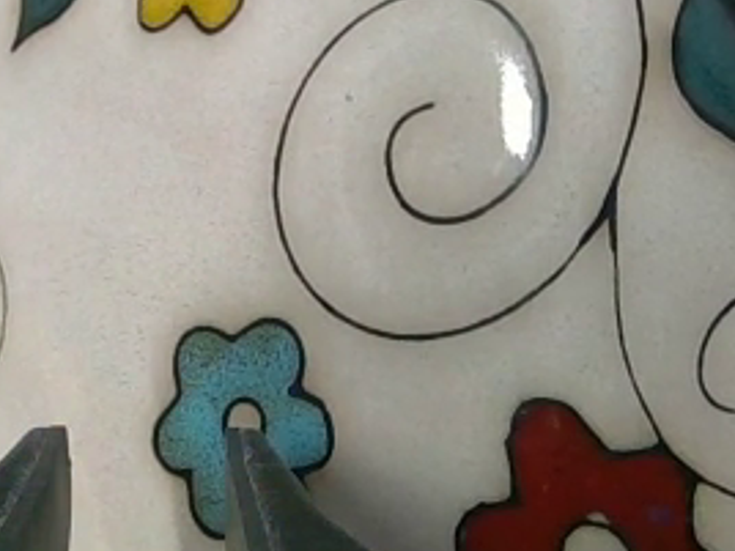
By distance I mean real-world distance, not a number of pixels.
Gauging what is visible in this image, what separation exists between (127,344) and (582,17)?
8.9cm

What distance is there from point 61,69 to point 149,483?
76mm

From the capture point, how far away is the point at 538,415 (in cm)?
13.3

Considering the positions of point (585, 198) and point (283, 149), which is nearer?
point (585, 198)

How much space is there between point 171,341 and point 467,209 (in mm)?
57

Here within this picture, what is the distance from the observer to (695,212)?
12.1 cm

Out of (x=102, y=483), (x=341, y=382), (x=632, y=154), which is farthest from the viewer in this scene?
(x=102, y=483)

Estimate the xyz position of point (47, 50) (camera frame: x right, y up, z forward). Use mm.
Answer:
(-59, 42, 193)

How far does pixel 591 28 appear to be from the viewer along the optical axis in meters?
0.131

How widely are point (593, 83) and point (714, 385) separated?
0.037m

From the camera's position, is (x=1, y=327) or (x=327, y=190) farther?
(x=1, y=327)

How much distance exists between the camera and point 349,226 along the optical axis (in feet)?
0.500

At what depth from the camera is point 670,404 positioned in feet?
0.398

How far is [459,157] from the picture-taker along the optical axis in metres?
0.143

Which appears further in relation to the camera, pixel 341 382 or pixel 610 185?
pixel 341 382

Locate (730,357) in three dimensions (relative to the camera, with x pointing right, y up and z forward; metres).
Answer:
(0.036, -0.009, 0.117)

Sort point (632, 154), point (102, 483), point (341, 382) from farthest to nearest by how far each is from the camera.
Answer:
point (102, 483), point (341, 382), point (632, 154)

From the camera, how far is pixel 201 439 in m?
0.167

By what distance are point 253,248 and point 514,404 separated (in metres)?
0.048

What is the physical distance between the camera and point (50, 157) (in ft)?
0.629

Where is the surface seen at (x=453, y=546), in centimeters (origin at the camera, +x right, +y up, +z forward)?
(1.1, -3.5, 14.0)

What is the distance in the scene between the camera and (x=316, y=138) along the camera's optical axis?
0.156 meters

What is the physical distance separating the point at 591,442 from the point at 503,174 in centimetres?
3.4
